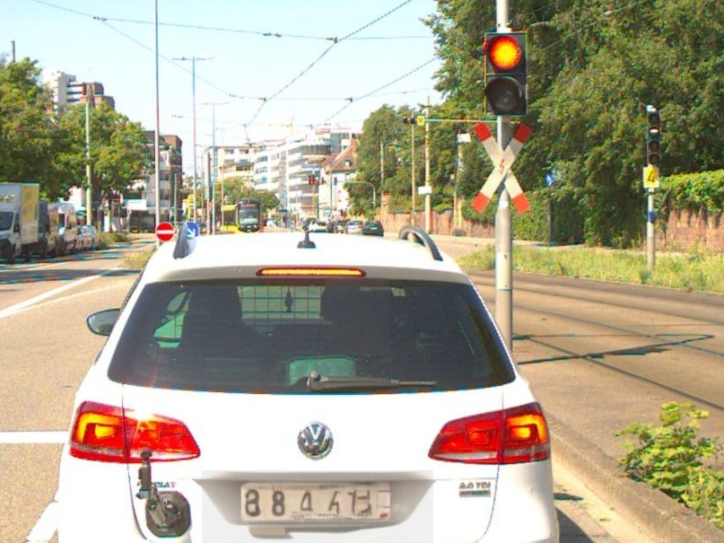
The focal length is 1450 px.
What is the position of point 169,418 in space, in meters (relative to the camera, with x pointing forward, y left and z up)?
(4.88, 0.65, -0.47)

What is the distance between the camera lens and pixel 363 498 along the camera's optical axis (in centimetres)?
452

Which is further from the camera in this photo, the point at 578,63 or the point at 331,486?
the point at 578,63

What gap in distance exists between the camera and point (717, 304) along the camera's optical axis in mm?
22663

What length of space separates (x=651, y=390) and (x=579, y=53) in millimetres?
45237

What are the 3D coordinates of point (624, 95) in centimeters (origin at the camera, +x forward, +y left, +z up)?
(5248, -943, 604)

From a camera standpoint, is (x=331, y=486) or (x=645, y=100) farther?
(x=645, y=100)

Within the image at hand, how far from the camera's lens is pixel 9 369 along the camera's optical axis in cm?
1467

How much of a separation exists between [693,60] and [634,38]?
10.6 ft

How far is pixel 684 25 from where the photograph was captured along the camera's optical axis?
53.9 meters

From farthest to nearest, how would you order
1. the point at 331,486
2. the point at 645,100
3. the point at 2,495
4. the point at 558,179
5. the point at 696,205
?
the point at 558,179
the point at 645,100
the point at 696,205
the point at 2,495
the point at 331,486

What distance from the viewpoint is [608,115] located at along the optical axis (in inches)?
2056

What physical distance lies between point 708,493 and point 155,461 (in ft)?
11.6

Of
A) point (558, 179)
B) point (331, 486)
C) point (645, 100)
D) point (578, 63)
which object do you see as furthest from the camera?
point (558, 179)

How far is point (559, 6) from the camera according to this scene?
5893cm

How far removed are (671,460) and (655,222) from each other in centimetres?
4638

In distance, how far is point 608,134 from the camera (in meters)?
52.7

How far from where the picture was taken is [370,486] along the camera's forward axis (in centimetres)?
446

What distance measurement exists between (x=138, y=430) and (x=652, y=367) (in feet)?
30.6

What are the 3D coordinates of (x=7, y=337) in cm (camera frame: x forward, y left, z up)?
(1865, 460, -82)

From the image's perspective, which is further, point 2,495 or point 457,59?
point 457,59

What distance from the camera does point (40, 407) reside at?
1176 centimetres

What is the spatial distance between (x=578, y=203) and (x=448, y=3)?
1057cm
